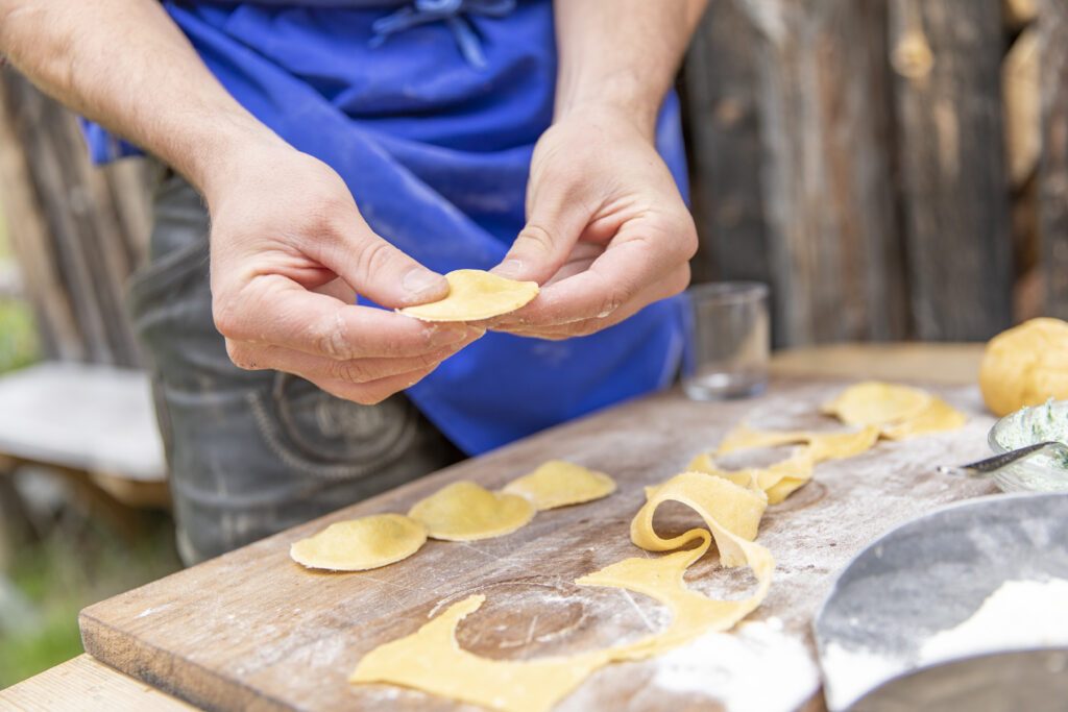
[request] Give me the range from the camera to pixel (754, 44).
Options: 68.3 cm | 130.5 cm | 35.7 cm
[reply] 130.5 cm
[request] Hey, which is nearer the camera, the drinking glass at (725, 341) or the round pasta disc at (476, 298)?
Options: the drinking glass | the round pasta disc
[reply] the round pasta disc
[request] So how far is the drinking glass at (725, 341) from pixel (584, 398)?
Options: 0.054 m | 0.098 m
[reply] 0.098 m
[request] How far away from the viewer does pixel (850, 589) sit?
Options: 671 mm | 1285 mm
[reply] 671 mm
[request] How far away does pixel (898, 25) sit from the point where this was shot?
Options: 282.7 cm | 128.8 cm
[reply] 128.8 cm
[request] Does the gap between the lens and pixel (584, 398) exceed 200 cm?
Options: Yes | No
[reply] No
